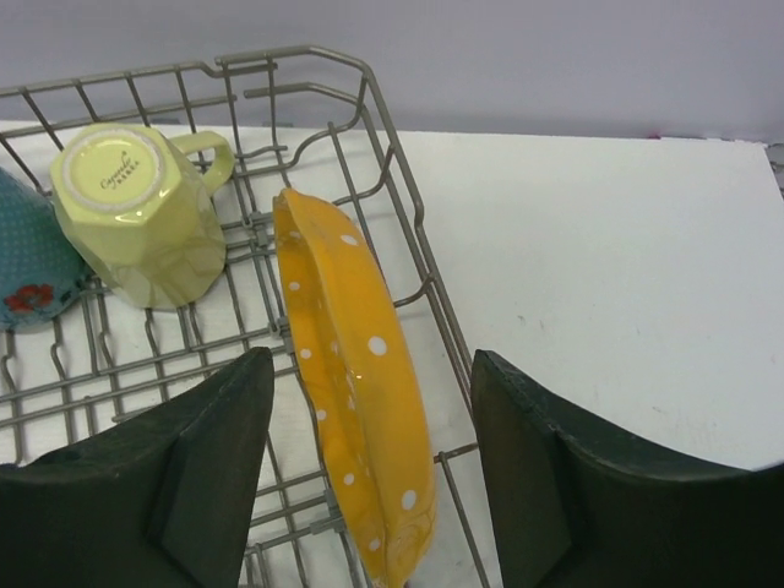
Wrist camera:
The gripper's remaining advance to be level with the yellow plate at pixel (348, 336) is 2.2 centimeters.
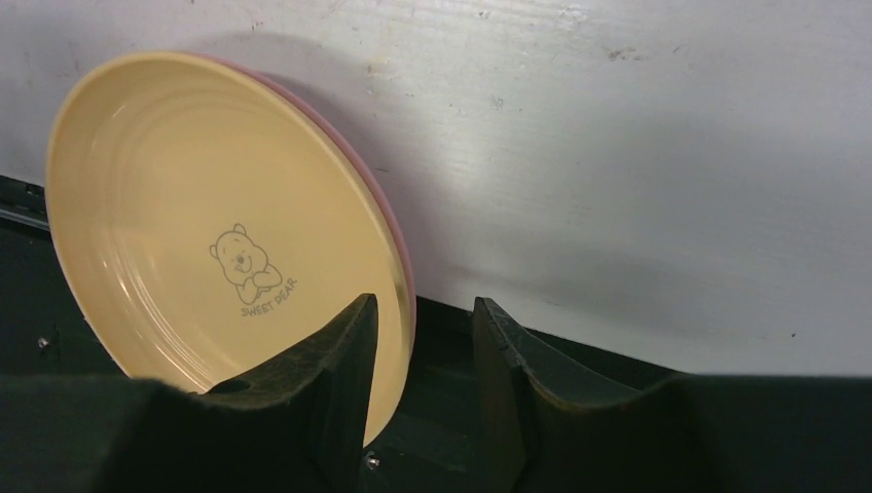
The gripper's remaining advance to be level with the yellow plate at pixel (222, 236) is 6.3 centimeters.
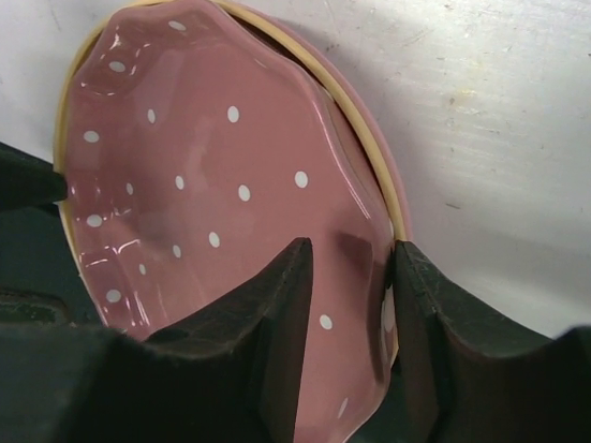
The gripper's remaining advance to be level with the light pink plate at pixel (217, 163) is 4.9 centimeters.
